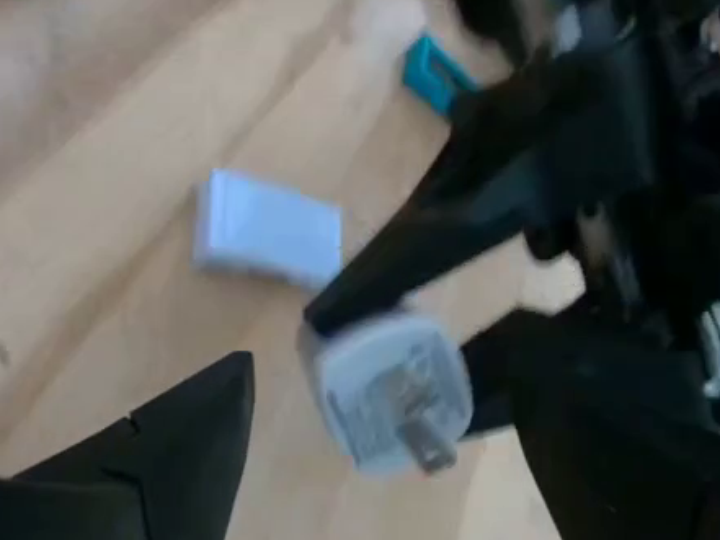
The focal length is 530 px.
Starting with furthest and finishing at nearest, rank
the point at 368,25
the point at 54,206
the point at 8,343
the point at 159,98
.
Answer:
1. the point at 368,25
2. the point at 159,98
3. the point at 54,206
4. the point at 8,343

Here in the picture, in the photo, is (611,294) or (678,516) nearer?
(678,516)

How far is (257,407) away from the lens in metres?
0.199

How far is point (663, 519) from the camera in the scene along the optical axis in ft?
0.213

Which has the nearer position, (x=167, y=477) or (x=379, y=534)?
(x=167, y=477)

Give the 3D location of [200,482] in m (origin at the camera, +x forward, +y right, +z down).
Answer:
(0.073, -0.023, 0.030)

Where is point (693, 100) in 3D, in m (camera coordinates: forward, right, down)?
(0.128, 0.078, -0.040)

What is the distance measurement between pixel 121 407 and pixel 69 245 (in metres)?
0.057

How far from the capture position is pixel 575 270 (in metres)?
0.407

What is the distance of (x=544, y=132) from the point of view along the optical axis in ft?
0.374

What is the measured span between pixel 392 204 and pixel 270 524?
6.70 inches

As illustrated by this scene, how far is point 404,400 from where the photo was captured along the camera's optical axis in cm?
10.5

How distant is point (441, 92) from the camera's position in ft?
1.103

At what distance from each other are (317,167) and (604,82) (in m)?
0.168

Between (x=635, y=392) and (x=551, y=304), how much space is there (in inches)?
9.90

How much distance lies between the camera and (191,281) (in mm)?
196

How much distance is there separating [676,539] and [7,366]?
0.166 metres

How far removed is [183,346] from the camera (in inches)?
7.35

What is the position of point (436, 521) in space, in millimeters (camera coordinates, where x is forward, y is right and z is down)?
(241, 35, 115)

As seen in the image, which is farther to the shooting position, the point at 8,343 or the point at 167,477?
the point at 8,343

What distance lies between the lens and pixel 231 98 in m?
0.236

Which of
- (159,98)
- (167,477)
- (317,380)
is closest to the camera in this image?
(167,477)

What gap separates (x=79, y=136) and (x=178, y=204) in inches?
1.65
